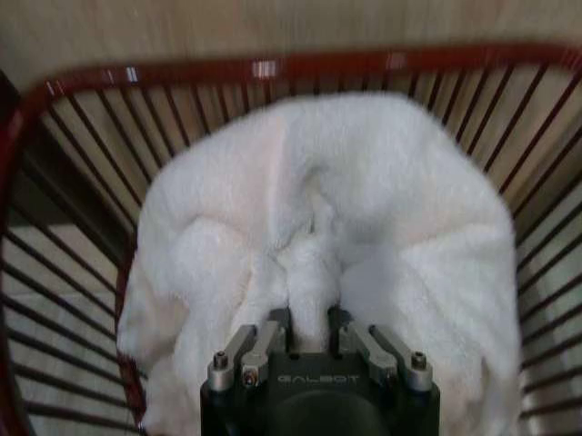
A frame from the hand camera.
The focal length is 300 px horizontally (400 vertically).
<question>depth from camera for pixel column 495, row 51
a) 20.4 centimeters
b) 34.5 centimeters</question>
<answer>a</answer>
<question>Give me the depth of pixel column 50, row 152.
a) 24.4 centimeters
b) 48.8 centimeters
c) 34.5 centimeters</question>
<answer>a</answer>
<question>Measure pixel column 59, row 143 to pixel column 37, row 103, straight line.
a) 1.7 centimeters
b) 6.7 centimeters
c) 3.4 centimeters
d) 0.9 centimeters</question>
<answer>c</answer>
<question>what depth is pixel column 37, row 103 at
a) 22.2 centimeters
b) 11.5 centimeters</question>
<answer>a</answer>
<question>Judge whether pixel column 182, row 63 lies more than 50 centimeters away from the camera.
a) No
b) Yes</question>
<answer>a</answer>
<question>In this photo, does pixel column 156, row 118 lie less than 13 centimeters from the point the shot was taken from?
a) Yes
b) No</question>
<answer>b</answer>
